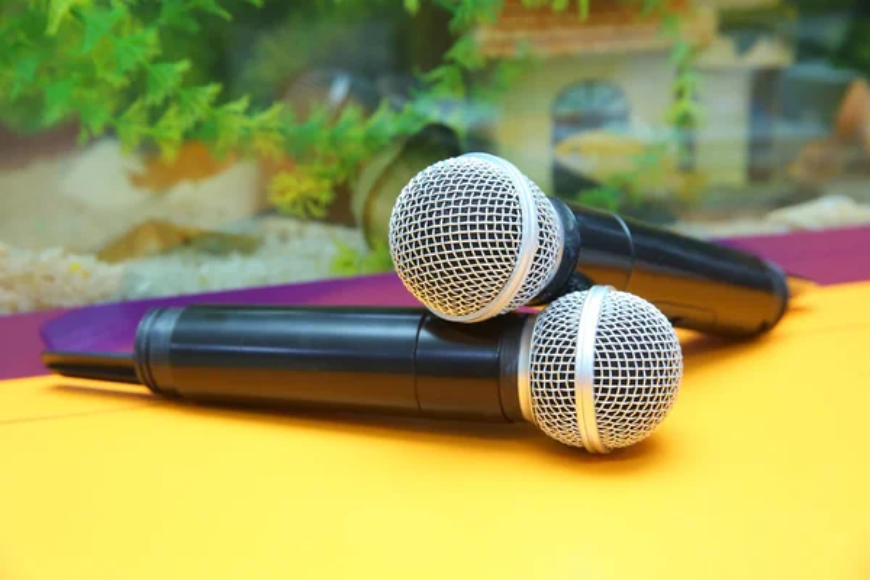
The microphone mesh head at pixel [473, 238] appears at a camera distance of 437mm.
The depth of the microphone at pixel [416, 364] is 468mm.
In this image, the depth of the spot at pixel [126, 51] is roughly 620mm.
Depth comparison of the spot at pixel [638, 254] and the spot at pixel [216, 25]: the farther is the spot at pixel [216, 25].
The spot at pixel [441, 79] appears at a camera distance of 701mm.
